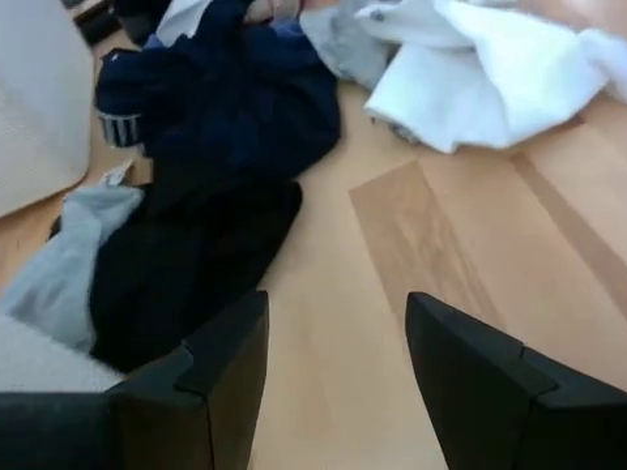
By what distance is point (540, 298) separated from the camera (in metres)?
0.192

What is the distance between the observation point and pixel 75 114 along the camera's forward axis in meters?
0.412

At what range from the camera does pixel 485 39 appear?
0.226 m

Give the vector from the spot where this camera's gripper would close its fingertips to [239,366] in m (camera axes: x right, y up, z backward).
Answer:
(-0.020, -0.003, 0.036)

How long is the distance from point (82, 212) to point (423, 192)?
0.231 meters

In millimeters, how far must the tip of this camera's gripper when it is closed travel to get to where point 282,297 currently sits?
139

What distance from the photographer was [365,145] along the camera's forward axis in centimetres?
28.3

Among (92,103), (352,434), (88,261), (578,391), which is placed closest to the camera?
(578,391)

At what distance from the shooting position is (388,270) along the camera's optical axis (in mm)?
228

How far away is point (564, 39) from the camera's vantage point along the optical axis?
0.219 metres

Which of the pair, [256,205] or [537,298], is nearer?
[537,298]

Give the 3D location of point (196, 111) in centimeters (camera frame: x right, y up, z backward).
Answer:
(-8.2, 8.6, -29.3)

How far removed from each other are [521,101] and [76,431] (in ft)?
0.774

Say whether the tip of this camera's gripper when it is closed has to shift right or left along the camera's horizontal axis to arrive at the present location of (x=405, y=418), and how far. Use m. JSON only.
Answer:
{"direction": "right", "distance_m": 0.034}

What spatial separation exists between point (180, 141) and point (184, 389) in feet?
0.820

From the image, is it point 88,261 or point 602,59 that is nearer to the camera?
point 602,59

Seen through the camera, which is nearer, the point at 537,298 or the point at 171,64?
the point at 537,298

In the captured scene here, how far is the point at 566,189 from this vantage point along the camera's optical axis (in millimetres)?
214

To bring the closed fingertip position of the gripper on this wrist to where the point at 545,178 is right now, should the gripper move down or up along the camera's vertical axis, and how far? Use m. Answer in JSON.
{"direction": "up", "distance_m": 0.049}

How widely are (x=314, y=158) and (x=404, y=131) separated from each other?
62mm

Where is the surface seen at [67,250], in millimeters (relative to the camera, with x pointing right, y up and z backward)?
(-153, -9, -256)

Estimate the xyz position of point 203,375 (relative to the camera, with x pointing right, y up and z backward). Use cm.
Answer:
(-1.7, -2.1, -6.3)

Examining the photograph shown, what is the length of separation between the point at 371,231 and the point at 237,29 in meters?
0.207

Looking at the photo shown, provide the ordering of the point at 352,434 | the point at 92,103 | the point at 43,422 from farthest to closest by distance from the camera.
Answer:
the point at 92,103 > the point at 352,434 > the point at 43,422

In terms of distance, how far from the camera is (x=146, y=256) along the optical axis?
25.4 centimetres

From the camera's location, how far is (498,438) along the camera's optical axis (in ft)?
0.218

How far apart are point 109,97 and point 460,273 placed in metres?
0.267
